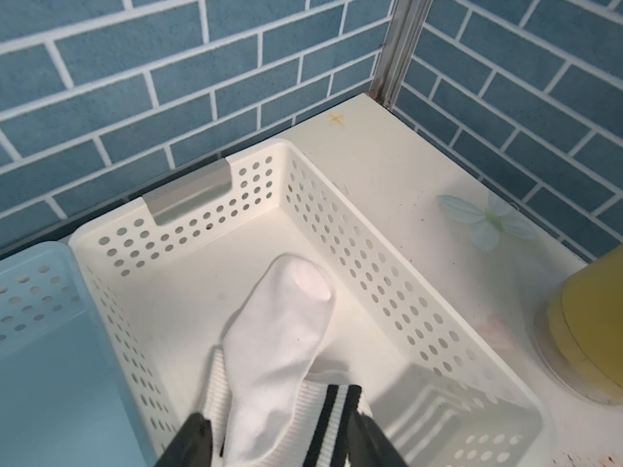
Q: Horizontal and vertical move so the jaws point at the white ribbed black-striped sock @ (305, 464) (millimetres)?
A: 16 to the right and 136 down
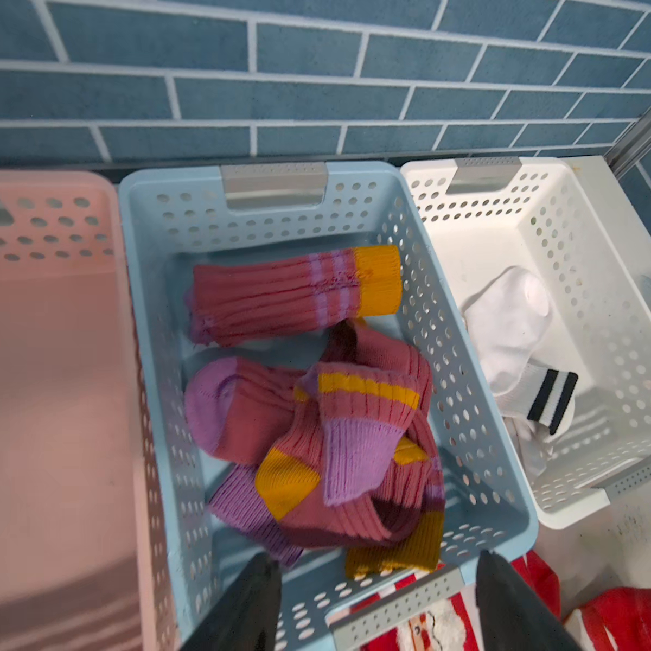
Q: Horizontal and vertical move so the jaws point at the blue basket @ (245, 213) (millimetres)?
A: 106 to the left and 46 up
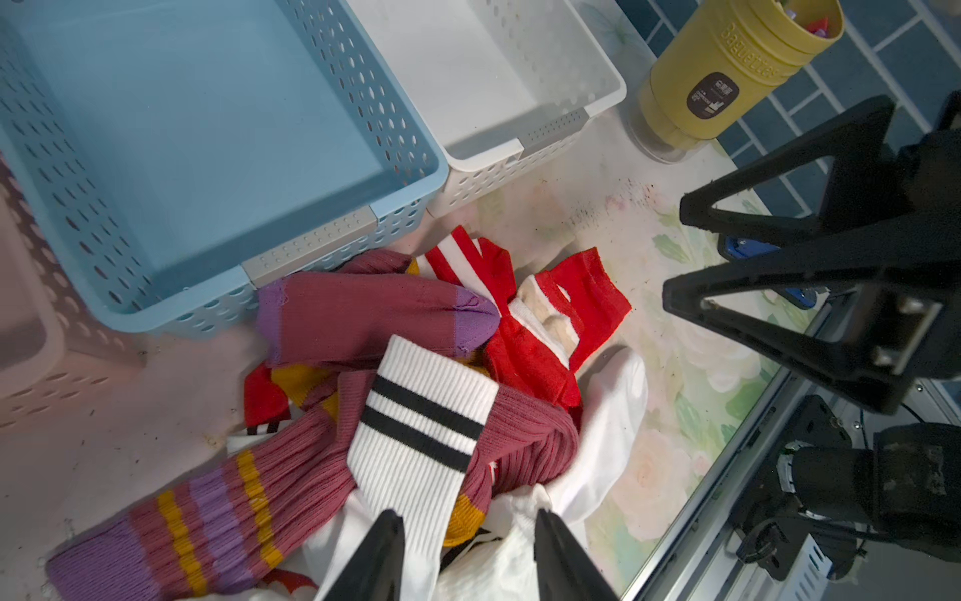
Q: Horizontal and vertical move so the jaws point at the blue basket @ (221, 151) (millimetres)?
A: 199 to the left and 80 up
